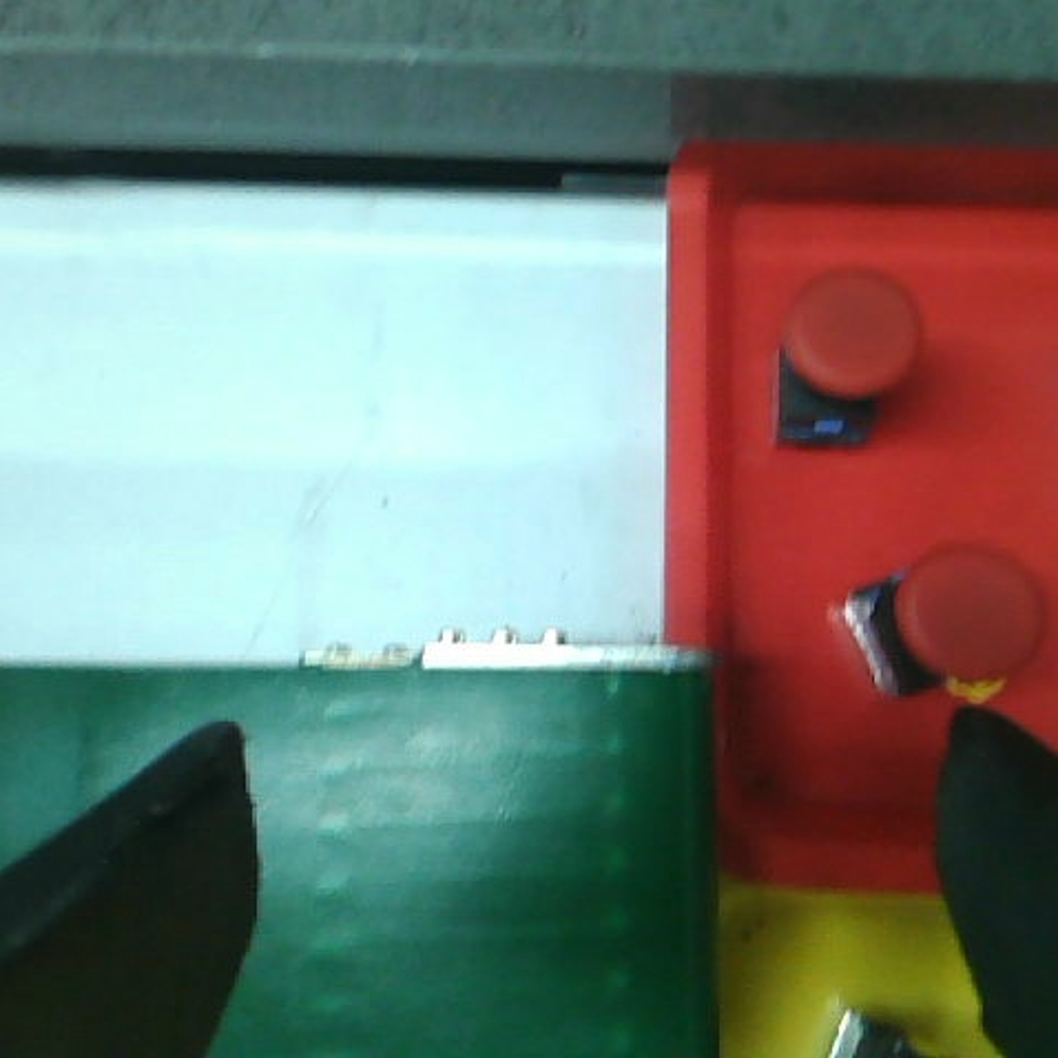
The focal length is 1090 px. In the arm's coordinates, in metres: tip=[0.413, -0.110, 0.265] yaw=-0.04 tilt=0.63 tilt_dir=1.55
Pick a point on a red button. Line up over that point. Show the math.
Red button: pixel (853, 322)
Where the gripper would land: (631, 805)
Offset right in the picture ≈ 0.065 m
Offset up in the picture ≈ 0.127 m
Picture right, in the arm's axes = (cos(yaw), sin(yaw)) = (cos(-0.04), sin(-0.04)) = (0.999, -0.040)
Picture up, in the arm's axes = (-sin(yaw), cos(yaw)) = (0.040, 0.999)
Move = offset right * picture right + offset up * picture up = 0.065 * (0.999, -0.040) + 0.127 * (0.040, 0.999) = (0.070, 0.124) m
Goal = tip + move = (0.413, -0.110) + (0.070, 0.124) = (0.483, 0.014) m
Length of the move = sqrt(0.070^2 + 0.124^2) = 0.142 m
Already lined up (within 0.02 m)? 0.142 >= 0.02, so no
